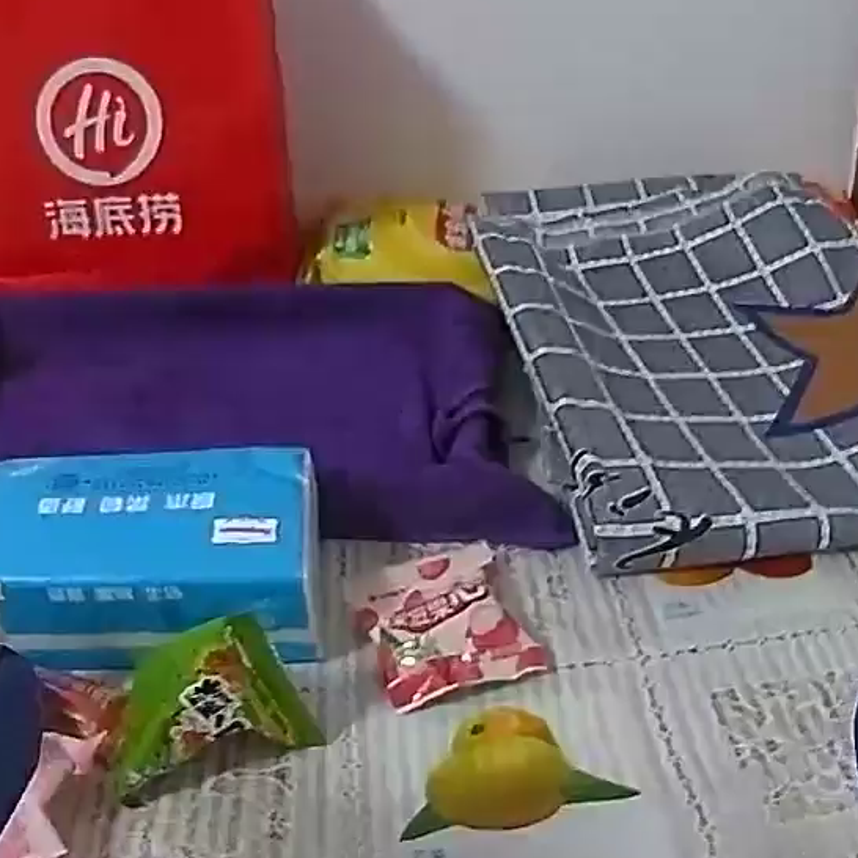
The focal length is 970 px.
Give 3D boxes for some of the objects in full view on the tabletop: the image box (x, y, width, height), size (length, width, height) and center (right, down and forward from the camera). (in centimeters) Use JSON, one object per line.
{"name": "green snack packet", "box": [112, 614, 212, 191], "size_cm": [7.7, 3.9, 6.1], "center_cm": [-8.4, 9.8, 33.9]}

